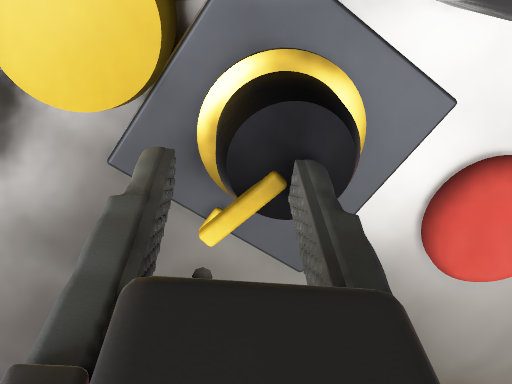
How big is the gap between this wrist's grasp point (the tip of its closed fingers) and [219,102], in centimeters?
3.5

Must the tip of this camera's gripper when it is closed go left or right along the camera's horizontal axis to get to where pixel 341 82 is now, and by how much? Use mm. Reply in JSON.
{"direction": "right", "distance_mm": 43}

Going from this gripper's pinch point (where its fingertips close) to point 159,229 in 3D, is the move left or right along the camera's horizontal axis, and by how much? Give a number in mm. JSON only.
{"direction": "left", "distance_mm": 20}

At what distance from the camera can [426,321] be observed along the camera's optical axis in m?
0.298

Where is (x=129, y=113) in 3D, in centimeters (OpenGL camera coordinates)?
(-6.1, 3.8, -22.1)

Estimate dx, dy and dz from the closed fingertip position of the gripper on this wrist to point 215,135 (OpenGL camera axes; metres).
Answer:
(-0.009, 0.017, -0.024)

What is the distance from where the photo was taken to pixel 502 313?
0.980 ft

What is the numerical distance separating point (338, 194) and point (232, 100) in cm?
5.5

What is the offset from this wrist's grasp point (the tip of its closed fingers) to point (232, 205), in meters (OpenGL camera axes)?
(-0.001, -0.011, -0.004)

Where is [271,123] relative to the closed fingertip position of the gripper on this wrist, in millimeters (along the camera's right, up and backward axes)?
(14, 18, 7)

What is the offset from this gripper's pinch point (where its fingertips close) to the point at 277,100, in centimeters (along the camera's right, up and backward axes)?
(1.6, 2.5, 0.8)

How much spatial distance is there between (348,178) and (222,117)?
0.176 feet

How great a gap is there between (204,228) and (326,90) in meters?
0.069

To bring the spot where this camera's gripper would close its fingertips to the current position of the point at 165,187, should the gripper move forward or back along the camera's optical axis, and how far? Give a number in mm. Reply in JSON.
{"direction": "back", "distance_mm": 28}

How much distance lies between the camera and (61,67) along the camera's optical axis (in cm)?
17.2

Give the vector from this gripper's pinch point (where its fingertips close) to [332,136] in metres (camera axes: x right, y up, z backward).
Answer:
(0.035, 0.013, 0.003)

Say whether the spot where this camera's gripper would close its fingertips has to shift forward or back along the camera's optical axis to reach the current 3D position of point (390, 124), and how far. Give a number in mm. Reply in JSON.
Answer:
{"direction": "forward", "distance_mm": 32}

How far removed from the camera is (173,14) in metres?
0.189

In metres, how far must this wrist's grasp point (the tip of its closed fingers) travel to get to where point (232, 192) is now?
0.011

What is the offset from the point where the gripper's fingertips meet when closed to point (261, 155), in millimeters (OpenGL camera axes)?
(10, 7, 3)
